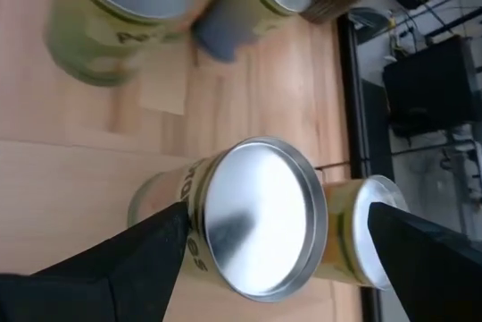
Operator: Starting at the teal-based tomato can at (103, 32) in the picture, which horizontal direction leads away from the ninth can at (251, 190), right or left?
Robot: Left
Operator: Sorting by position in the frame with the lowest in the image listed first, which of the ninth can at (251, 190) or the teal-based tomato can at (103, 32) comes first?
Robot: The ninth can
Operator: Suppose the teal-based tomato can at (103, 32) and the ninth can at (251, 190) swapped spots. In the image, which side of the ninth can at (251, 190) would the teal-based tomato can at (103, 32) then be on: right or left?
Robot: Right
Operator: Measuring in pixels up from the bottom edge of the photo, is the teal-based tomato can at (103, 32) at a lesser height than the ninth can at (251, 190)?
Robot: No
